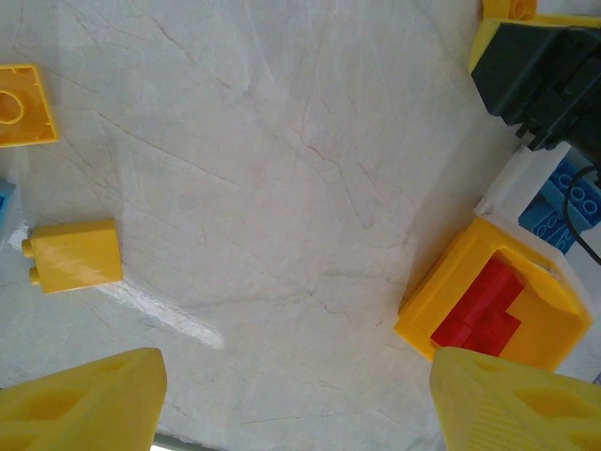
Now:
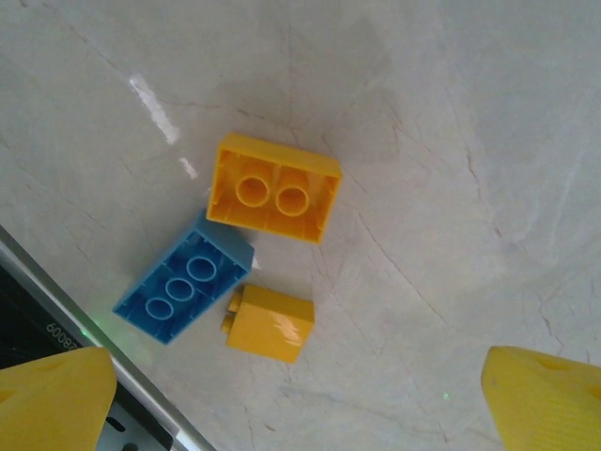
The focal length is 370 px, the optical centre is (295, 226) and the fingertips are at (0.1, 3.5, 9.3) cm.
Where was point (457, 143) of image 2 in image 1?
[142, 17]
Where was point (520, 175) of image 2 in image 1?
[211, 29]
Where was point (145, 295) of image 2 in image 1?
out of view
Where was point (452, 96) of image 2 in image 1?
out of view
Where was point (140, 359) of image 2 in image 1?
out of view
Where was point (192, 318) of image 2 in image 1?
out of view
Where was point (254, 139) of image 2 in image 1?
out of view
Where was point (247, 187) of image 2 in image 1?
out of view
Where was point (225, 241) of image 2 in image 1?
out of view
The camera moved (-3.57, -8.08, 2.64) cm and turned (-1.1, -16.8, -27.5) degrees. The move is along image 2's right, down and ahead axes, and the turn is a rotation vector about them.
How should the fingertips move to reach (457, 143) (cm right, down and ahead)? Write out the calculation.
Same point in image 1: (142, 17)
Lens distortion: small
With the camera's turn undone = (142, 17) rotated by (1.1, 16.8, 27.5) degrees = (363, -6)
Parallax in y = -6 − 143 = -149 px
Pixels from centre = -6 − 226 = -232 px
Depth = (focal length × move down − pixels from centre × move ahead) ÷ parallax = (370 × (-8.08) − (-232) × 2.64) ÷ (-149) = (-2989.6 − (-612.48)) ÷ (-149) = -2377.12 ÷ (-149) = 16.0 cm
Right of the camera = (x − centre x) × depth ÷ focal length = (457 − 295) × 16.0 ÷ 370 = 7.0 cm
Down from the camera = (y − centre y) × depth ÷ focal length = (143 − 226) × 16.0 ÷ 370 = -3.6 cm
Offset = (right, down, depth) − fingertips = (7.0, -3.6, 16.0) − (0.1, 3.5, 9.3) = (6.9, -7.1, 6.7) cm
Would the fingertips close on that exact spot? no
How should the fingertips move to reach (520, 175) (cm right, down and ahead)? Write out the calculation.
Same point in image 1: (211, 29)
Lens distortion: small
With the camera's turn undone = (211, 29) rotated by (1.1, 16.8, 27.5) degrees = (421, 26)
Parallax in y = 26 − 175 = -149 px
Pixels from centre = 26 − 226 = -200 px
Depth = (focal length × move down − pixels from centre × move ahead) ÷ parallax = (370 × (-8.08) − (-200) × 2.64) ÷ (-149) = (-2989.6 − (-528)) ÷ (-149) = -2461.6 ÷ (-149) = 16.5 cm
Right of the camera ≈ 10.2 cm
Down from the camera ≈ -2.3 cm
Offset = (right, down, depth) − fingertips = (10.2, -2.3, 16.5) − (0.1, 3.5, 9.3) = (10.1, -5.8, 7.2) cm
Would the fingertips close on that exact spot? no
